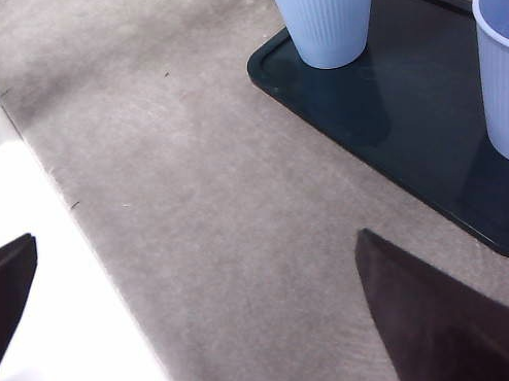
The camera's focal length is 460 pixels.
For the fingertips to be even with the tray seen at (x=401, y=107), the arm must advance 22.2 centimeters.
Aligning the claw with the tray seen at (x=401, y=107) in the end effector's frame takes 15.0 centimeters right and 3.3 centimeters down.
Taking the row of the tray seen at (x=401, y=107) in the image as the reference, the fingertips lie below it.
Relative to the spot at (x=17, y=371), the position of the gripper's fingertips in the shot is higher.
